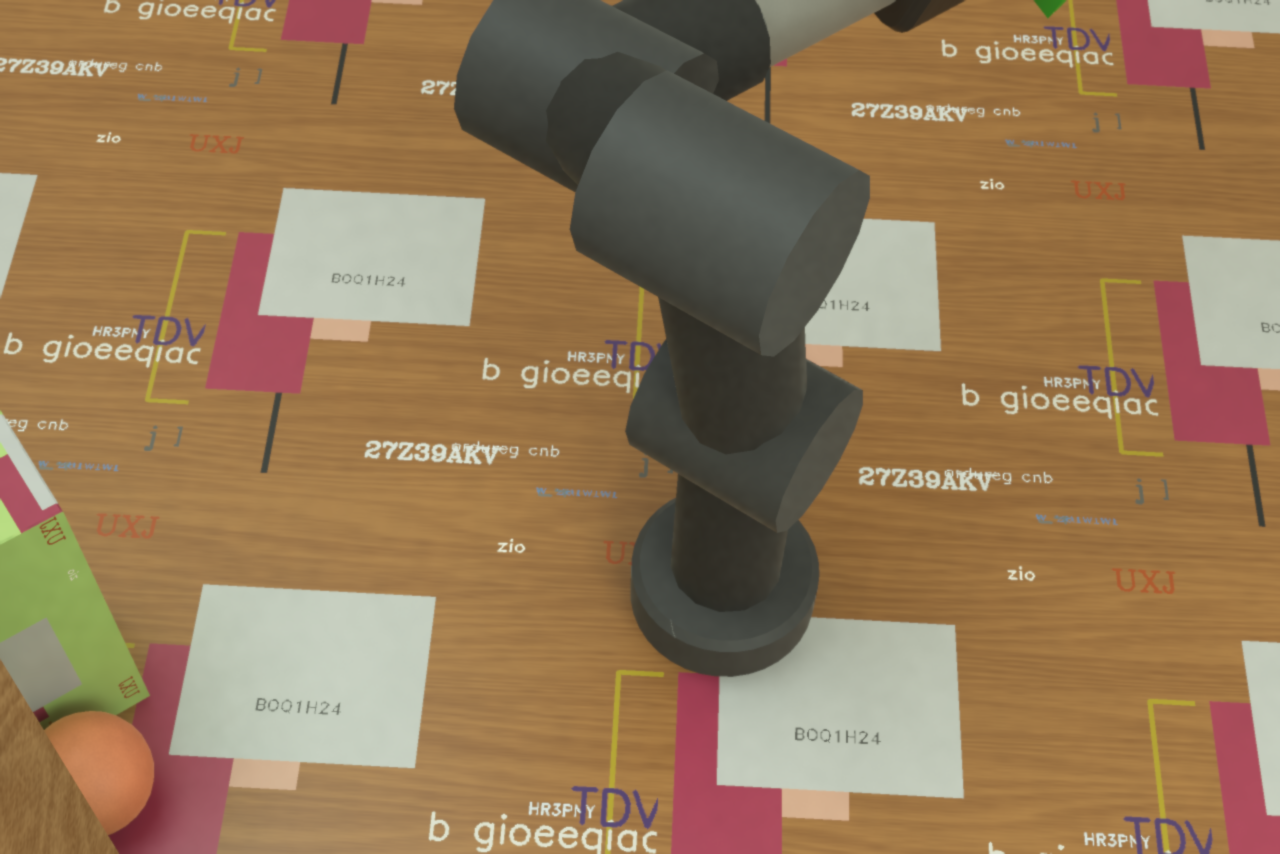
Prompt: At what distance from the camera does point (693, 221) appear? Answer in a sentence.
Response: Its depth is about 58.5 centimetres.

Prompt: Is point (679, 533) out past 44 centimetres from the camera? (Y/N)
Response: Y

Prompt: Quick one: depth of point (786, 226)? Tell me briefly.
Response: Around 57.6 centimetres.

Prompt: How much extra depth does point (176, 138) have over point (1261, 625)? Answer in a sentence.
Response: The gap is 15.9 centimetres.

